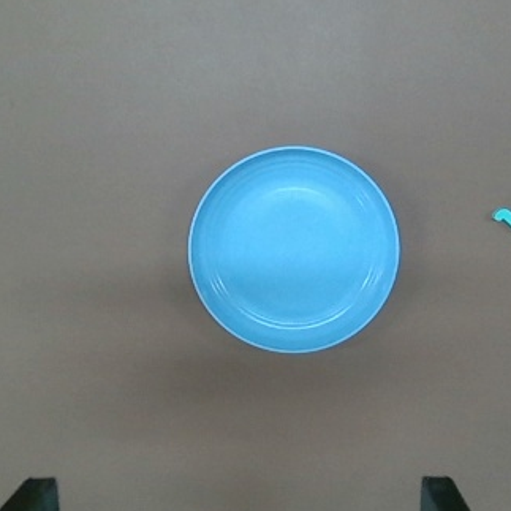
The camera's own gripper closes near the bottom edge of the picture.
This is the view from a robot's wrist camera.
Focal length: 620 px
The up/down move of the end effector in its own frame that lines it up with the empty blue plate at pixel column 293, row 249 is 3.3 centimetres up.
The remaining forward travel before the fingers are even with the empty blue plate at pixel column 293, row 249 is 43.2 centimetres.
